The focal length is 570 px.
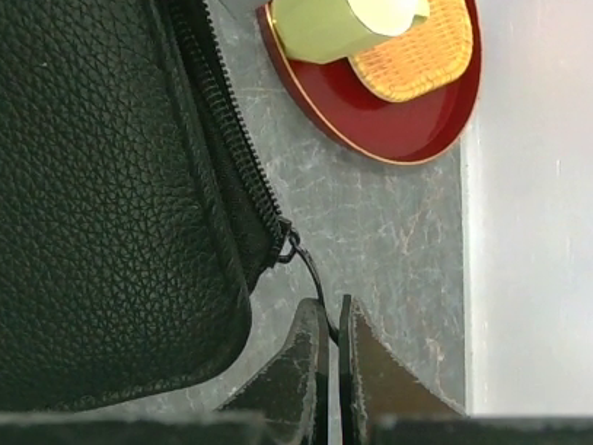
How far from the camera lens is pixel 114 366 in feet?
0.455

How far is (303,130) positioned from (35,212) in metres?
0.397

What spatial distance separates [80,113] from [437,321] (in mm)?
535

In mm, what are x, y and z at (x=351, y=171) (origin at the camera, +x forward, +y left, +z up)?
(548, -54, 49)

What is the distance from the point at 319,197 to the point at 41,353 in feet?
1.304

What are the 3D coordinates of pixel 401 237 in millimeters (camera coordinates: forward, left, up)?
(582, -109, -15)

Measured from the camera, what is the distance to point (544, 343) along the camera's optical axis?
0.590 m

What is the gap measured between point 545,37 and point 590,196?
0.187 metres

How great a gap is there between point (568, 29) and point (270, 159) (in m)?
0.364

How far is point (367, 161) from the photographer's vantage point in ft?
1.846

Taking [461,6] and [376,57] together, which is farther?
[461,6]

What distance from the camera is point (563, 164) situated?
0.587 m

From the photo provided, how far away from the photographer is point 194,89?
13.7cm

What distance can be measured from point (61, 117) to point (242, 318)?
6.0 centimetres

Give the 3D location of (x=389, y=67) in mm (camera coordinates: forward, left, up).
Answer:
(560, -93, 152)

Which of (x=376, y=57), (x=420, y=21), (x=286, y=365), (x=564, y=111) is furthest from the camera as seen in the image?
(x=564, y=111)

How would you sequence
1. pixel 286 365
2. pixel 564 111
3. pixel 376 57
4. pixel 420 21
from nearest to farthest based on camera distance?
1. pixel 286 365
2. pixel 420 21
3. pixel 376 57
4. pixel 564 111

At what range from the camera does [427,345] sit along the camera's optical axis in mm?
595

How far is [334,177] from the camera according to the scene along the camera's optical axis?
0.535 metres

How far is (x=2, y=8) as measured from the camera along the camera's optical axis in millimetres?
119

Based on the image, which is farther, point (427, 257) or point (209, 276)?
point (427, 257)

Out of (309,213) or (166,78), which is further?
(309,213)

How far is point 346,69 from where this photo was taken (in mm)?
542
